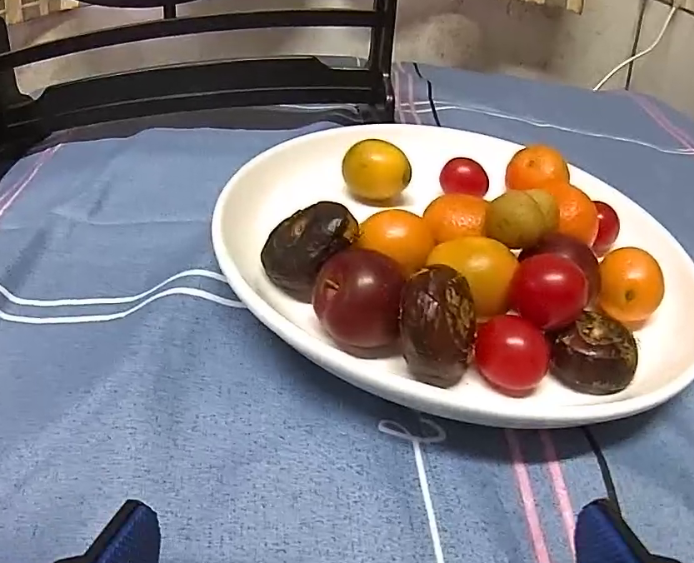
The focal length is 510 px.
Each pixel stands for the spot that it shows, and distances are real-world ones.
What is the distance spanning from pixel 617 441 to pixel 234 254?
177 mm

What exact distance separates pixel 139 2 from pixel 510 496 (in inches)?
16.24

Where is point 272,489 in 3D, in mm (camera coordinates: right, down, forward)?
(-26, 69, 161)

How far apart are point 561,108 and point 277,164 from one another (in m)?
0.401

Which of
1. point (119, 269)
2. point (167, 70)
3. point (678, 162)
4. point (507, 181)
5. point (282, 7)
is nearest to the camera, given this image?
point (119, 269)

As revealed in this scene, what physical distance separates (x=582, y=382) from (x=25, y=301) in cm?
27.0

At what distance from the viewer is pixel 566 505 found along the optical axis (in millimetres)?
157

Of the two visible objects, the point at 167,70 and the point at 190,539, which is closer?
the point at 190,539

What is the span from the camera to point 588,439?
7.09 inches

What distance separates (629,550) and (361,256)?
13.9cm

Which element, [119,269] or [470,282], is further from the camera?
[119,269]

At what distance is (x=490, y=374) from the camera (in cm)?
18.4

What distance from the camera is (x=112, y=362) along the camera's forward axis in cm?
20.1

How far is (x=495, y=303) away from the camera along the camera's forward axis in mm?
204

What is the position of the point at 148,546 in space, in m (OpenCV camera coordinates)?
(-0.045, 0.057, 0.096)

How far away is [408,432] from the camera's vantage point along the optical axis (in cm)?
18.1

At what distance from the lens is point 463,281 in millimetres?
187

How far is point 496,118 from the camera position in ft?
1.568

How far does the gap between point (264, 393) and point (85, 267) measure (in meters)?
0.142

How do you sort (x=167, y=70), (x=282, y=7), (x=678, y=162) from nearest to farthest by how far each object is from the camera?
(x=167, y=70), (x=678, y=162), (x=282, y=7)

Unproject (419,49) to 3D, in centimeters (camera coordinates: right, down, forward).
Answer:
(15.0, -51.1, 103.2)

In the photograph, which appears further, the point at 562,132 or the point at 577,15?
the point at 577,15

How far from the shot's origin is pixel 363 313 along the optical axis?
0.185 metres
